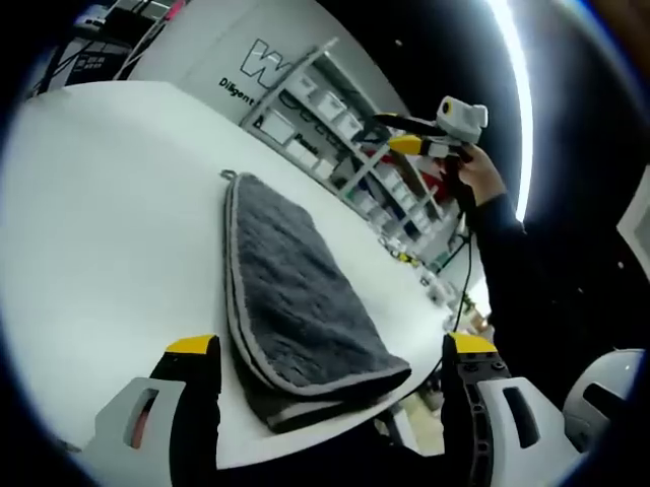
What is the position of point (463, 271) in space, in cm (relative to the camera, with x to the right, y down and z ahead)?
(356.6, 76.3, 490.0)

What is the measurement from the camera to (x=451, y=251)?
6.715 ft

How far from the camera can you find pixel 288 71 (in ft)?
6.91

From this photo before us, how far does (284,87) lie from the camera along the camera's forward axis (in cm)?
177.2

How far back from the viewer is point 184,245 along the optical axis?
0.601 ft

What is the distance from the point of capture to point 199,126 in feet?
1.65

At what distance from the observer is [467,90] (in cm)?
177.4

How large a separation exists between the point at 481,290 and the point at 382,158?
13.637 ft

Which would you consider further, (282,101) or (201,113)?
(282,101)

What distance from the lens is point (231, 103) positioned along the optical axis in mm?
2102

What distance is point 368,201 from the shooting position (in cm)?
329.7

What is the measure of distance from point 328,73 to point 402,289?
2.67 meters

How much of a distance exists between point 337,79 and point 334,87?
0.32 m

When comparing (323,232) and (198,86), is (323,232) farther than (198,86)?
No

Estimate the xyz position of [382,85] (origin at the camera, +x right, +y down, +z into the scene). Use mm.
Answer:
(833, -2470, 2658)

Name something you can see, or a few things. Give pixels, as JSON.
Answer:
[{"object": "broad white tabletop", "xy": [102, 223]}]

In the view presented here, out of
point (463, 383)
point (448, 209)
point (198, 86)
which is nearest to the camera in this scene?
point (463, 383)

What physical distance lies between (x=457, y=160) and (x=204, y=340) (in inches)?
15.67
